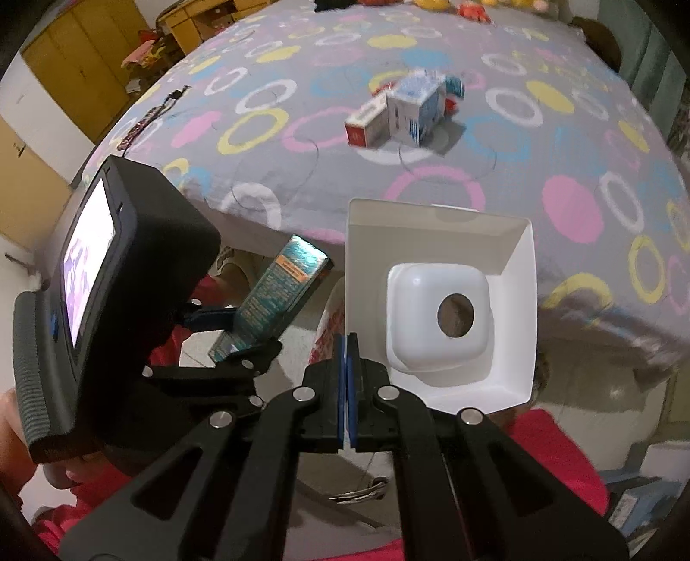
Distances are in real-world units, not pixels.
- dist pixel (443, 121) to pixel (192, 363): 876 mm
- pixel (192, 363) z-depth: 702 mm
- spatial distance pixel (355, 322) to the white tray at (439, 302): 47 mm
